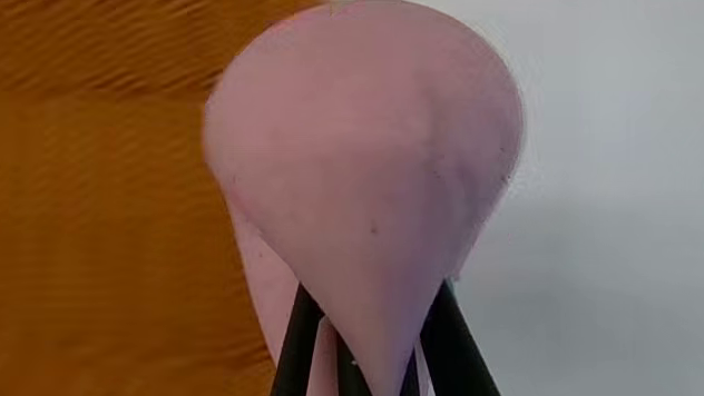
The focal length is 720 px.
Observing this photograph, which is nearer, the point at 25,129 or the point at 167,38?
the point at 167,38

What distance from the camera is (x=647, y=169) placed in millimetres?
298

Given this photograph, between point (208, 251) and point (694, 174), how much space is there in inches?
8.05

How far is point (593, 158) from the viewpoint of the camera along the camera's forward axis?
30.2 centimetres

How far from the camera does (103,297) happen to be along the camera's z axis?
1.099 ft

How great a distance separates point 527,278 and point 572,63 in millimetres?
88

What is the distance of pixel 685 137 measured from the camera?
0.30 metres

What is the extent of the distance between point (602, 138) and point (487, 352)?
9.8 cm

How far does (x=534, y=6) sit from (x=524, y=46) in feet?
0.05

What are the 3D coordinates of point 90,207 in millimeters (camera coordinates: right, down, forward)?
(-125, 4, 338)

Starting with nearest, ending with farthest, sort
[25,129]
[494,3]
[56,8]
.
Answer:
[56,8]
[494,3]
[25,129]

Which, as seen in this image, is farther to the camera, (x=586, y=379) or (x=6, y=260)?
(x=6, y=260)

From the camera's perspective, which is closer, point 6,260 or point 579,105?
point 579,105

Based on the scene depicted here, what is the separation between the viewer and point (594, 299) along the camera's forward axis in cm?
29.8

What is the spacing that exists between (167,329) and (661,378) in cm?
21.4

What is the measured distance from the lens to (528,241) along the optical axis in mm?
304

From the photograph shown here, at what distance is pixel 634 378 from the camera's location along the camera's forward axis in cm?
29.4

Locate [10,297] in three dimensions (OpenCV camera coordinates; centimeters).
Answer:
(-17.0, 4.9, 34.3)

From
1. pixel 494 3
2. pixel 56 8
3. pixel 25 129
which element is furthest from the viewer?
pixel 25 129

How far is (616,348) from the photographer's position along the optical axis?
0.30m

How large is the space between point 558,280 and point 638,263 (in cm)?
3.1

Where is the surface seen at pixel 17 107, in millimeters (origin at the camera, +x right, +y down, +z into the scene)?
(-163, -44, 345)

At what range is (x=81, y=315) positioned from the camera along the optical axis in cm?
33.6
